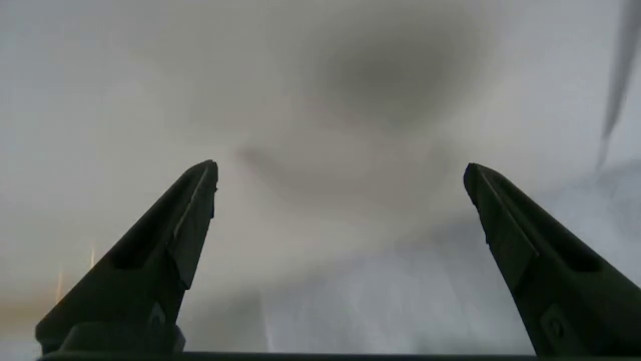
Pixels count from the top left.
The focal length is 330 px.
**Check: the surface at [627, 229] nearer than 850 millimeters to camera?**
Yes.

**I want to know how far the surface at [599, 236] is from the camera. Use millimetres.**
522 millimeters.

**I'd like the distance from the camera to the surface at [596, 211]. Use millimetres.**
522 millimeters.

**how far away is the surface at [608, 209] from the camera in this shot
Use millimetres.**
515 millimeters.

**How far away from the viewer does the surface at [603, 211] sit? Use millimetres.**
518 millimeters.

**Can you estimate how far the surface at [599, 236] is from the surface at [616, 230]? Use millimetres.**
23 millimeters.

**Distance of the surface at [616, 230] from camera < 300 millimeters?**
No.

